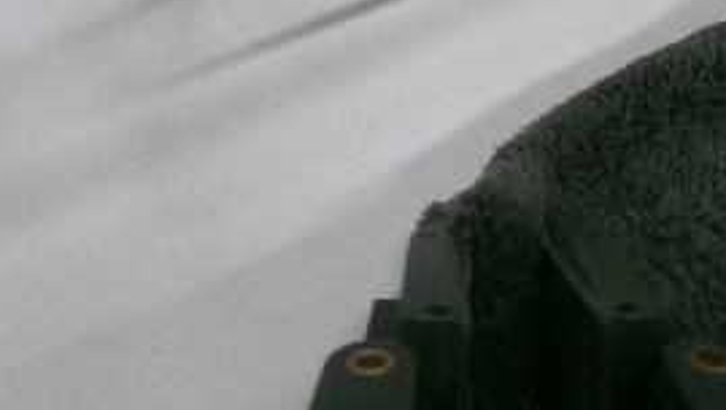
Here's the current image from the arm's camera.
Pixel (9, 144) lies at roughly 12 centimetres from the camera.
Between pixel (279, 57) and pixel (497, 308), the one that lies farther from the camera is pixel (279, 57).
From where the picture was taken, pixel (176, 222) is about 11 centimetres away.
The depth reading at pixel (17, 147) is 12 centimetres.
